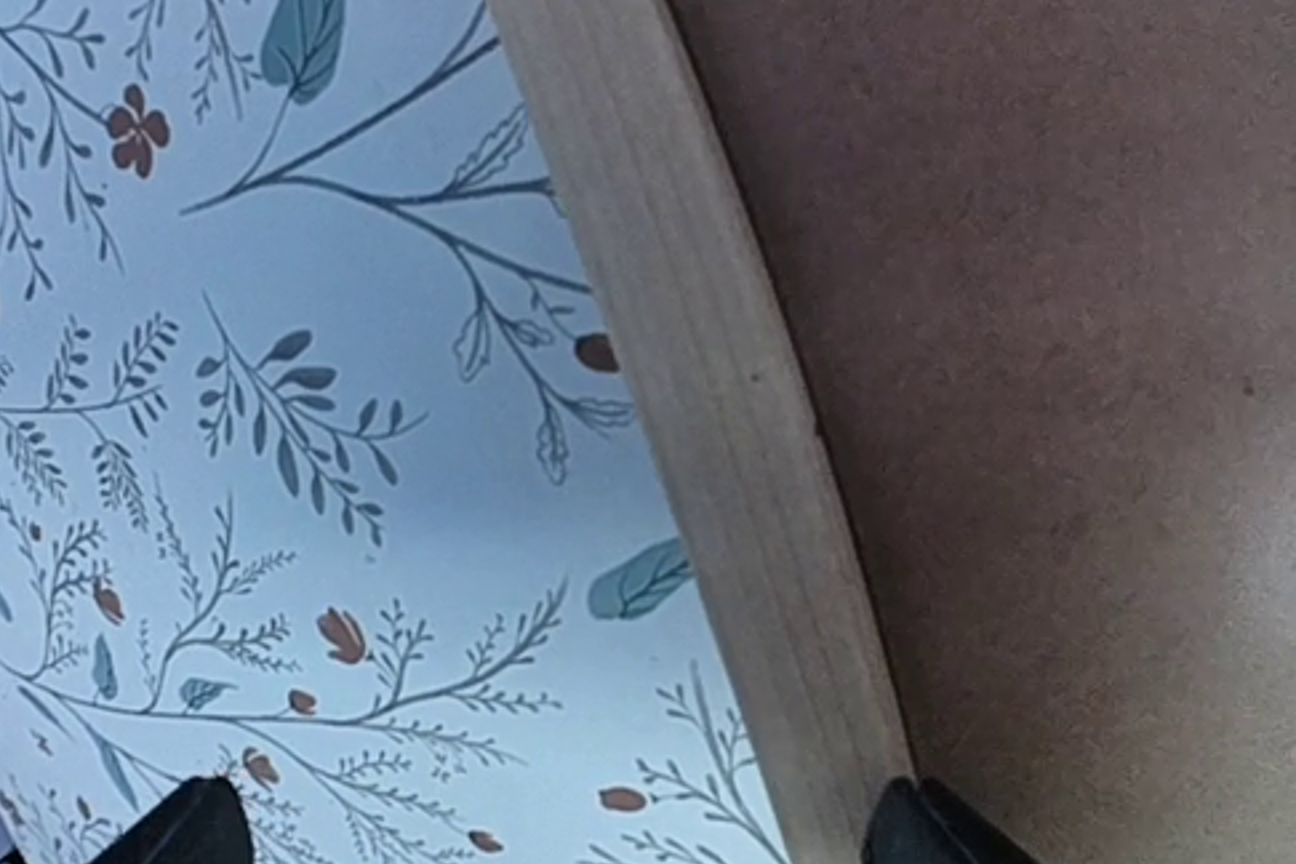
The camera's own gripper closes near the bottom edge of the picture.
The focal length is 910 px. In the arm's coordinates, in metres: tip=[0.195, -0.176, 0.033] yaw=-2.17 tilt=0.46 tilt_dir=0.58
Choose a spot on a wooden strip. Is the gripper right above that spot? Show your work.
Wooden strip: pixel (628, 134)
Going straight down, the gripper lands at: (683, 650)
Gap right in the picture ≈ -0.001 m
Gap up in the picture ≈ 0.073 m
Picture right, in the arm's axes = (cos(yaw), sin(yaw)) = (cos(-2.17), sin(-2.17)) = (-0.564, -0.826)
Picture up, in the arm's axes = (-sin(yaw), cos(yaw)) = (0.826, -0.564)
Move = gap right × picture right + gap up × picture up = -0.001 × (-0.564, -0.826) + 0.073 × (0.826, -0.564) = (0.061, -0.040) m
New position = tip + move = (0.195, -0.176) + (0.061, -0.040) = (0.256, -0.216) m
Length of the move = √(0.061² + (-0.040)²) = 0.073 m
Lined up (within 0.02 m)? 0.073 ≥ 0.02, so no
